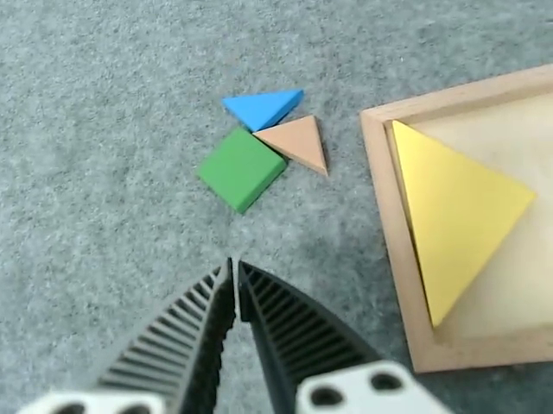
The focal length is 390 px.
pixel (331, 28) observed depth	232 millimetres
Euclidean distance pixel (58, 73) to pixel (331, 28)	196 millimetres
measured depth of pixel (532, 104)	177 millimetres
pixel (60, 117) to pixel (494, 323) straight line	278 millimetres
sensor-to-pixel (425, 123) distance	188 millimetres
